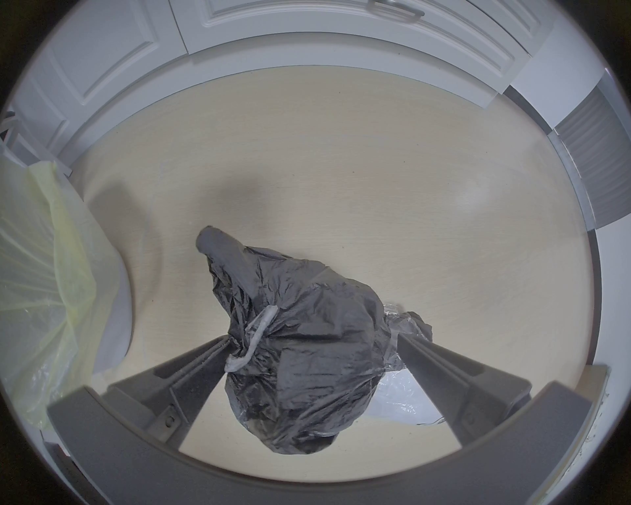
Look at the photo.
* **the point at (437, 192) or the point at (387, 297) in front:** The point at (387, 297).
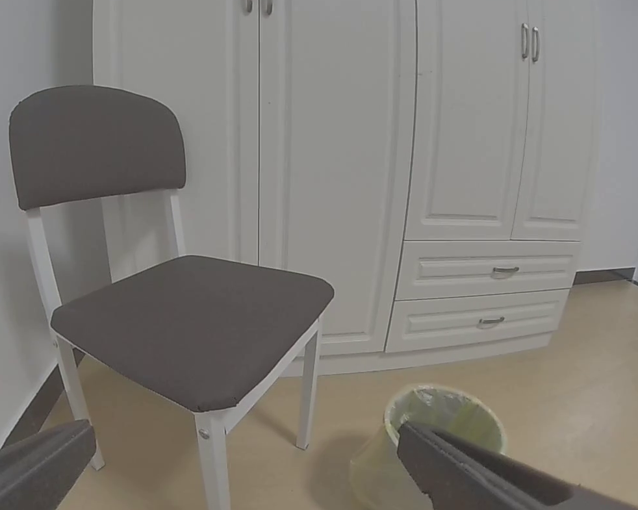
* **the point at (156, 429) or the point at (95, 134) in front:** The point at (95, 134).
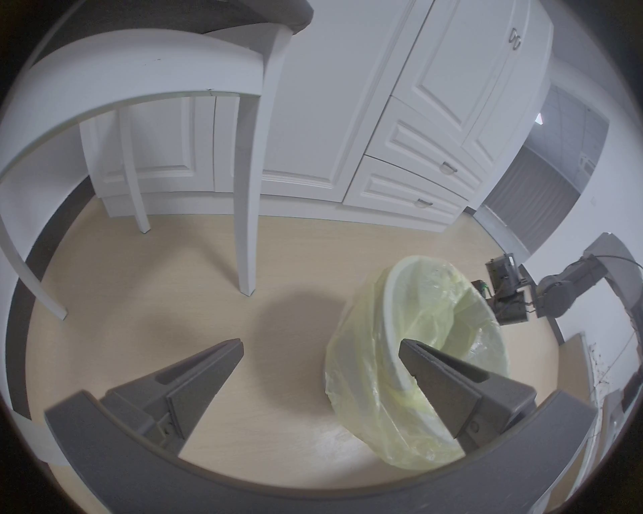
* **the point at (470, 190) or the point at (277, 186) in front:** The point at (277, 186).
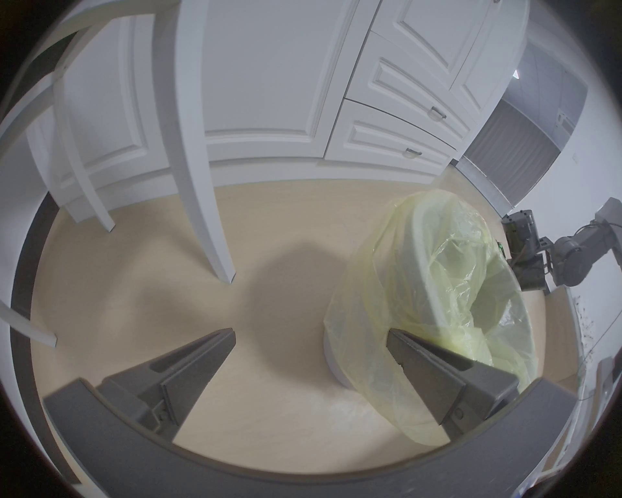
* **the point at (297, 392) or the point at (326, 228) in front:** The point at (297, 392).
